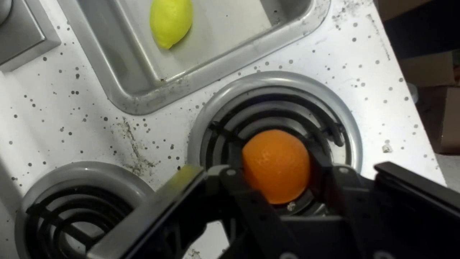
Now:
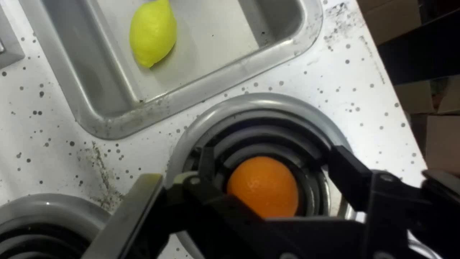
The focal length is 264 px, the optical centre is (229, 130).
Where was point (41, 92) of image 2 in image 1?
[77, 75]
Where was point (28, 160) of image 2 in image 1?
[69, 133]
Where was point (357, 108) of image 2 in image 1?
[363, 83]
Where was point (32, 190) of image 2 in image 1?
[75, 159]
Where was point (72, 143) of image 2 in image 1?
[105, 118]
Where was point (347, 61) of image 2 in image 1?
[354, 39]
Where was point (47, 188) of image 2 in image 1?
[87, 157]
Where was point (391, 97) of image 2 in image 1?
[396, 73]
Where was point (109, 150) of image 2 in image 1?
[137, 124]
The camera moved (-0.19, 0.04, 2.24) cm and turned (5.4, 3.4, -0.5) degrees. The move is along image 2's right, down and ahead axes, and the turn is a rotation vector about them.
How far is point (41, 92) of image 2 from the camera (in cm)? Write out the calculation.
Same point in image 1: (77, 75)
Lens distortion: small
Without the rotation = (77, 75) rotated by (-5.4, -3.4, 0.5) degrees = (58, 98)
Shift in x = 58 − 41 = 17 px
Pixels from centre = 58 − 229 = -171 px
Depth = (focal length × move right − pixels from centre × move ahead) ÷ shift = (264 × (-0.19) − (-171) × 2.24) ÷ 17 = (-50.16 − (-383.04)) ÷ 17 = 332.88 ÷ 17 = 19.6 cm
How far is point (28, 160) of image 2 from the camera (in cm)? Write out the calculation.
Same point in image 1: (69, 133)
Lens distortion: small
Without the rotation = (69, 133) rotated by (-5.4, -3.4, 0.5) degrees = (46, 157)
Shift in x = 46 − 28 = 18 px
Pixels from centre = 46 − 229 = -183 px
Depth = (focal length × move right − pixels from centre × move ahead) ÷ shift = (264 × (-0.19) − (-183) × 2.24) ÷ 18 = (-50.16 − (-409.92)) ÷ 18 = 359.76 ÷ 18 = 20.0 cm
